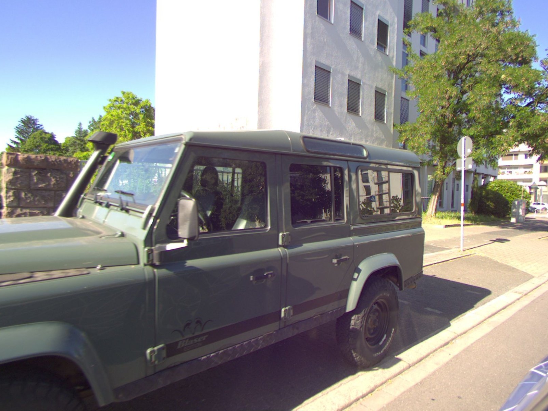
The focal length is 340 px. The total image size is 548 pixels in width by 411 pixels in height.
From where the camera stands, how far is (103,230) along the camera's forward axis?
2010 millimetres

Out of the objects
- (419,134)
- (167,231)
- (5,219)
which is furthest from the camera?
(419,134)

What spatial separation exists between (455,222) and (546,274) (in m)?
10.8

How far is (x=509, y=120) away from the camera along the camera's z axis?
581 inches

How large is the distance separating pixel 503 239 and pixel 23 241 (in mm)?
14902

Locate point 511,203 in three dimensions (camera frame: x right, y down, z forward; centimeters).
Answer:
(1717, -14, 2488)

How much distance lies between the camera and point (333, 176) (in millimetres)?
2769

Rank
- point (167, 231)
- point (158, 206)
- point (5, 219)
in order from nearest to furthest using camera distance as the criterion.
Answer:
1. point (158, 206)
2. point (5, 219)
3. point (167, 231)

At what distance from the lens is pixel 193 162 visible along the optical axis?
190 cm

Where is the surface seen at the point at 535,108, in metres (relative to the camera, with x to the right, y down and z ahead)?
(10.44, -3.74, 13.70)

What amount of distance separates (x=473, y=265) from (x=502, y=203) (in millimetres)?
20277

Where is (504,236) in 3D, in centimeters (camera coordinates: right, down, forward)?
(898, 117, 1341)

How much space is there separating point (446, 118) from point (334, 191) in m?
17.5

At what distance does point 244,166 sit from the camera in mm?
2601

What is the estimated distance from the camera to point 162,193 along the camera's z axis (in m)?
1.82

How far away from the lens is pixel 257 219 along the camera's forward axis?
373 centimetres

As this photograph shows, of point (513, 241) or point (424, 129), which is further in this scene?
point (424, 129)

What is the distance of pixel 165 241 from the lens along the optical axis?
3303mm

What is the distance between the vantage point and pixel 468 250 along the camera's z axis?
945 cm

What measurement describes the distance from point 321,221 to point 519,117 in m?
15.3

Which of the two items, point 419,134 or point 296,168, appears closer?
point 296,168

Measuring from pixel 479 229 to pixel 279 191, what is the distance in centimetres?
1657
